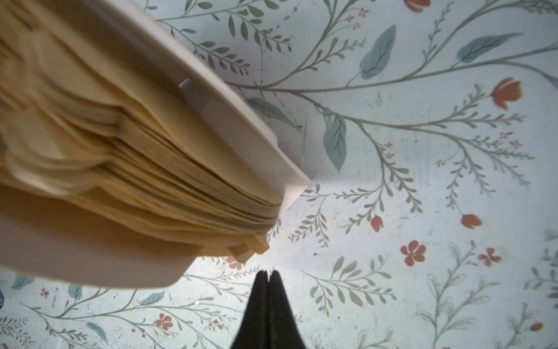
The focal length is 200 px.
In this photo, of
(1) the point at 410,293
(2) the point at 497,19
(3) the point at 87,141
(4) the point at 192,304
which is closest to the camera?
(3) the point at 87,141

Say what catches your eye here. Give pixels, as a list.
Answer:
- tan paper coffee filters [121, 157]

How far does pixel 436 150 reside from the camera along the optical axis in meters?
0.12

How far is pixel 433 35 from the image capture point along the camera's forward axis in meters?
0.12

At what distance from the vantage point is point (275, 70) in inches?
5.14

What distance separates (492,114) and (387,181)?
0.223 ft

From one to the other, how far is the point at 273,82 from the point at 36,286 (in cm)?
28.6

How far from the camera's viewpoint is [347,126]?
0.13 m

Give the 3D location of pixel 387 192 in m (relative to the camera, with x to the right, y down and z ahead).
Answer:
(0.080, 0.014, 0.132)

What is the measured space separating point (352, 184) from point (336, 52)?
0.08 metres

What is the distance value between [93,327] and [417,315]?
0.924 feet

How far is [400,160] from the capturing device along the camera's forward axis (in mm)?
128

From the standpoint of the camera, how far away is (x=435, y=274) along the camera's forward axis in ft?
0.44

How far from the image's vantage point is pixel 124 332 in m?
0.18

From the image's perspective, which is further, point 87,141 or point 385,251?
point 385,251

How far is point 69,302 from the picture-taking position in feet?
0.61

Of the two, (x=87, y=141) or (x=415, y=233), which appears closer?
(x=87, y=141)

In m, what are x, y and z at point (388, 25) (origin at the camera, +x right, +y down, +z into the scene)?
(0.072, -0.082, 0.118)
